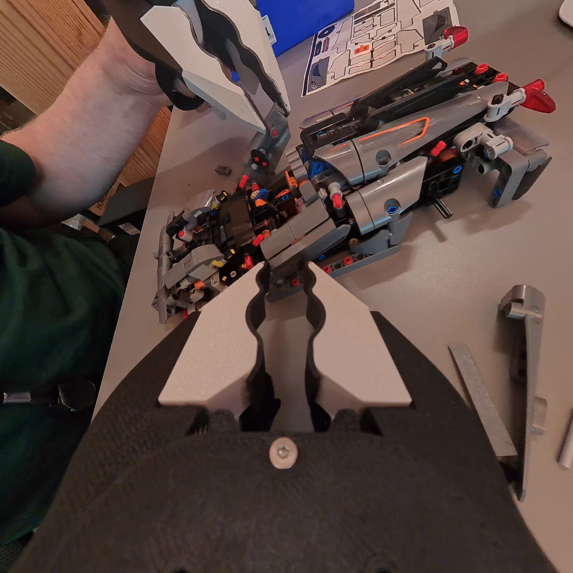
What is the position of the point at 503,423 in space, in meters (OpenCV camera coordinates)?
(0.094, 0.060, 0.105)

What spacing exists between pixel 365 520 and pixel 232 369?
45 millimetres

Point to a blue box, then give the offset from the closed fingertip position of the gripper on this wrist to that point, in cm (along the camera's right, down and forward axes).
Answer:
(303, 21), offset (2.4, -35.0, 17.9)

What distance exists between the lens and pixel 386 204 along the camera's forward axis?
0.135 m

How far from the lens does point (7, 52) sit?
41.8 centimetres

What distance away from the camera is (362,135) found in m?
0.139

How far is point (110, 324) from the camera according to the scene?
10.58 inches

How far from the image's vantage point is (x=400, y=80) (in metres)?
0.139

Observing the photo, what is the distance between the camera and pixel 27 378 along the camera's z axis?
0.196m

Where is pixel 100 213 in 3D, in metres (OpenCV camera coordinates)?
(-1.463, -0.574, 1.893)

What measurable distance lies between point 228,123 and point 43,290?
0.298m

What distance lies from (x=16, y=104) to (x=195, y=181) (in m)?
2.931

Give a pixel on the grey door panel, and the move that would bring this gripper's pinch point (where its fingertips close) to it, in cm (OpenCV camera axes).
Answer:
[294,238], offset (0.4, -1.4, -0.8)

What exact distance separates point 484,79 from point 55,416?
395mm

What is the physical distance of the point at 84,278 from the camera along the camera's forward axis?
0.269m

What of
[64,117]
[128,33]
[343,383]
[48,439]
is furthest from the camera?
[64,117]

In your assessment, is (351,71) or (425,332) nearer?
(425,332)

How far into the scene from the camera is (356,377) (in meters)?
0.069

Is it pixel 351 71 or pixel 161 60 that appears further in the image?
pixel 351 71
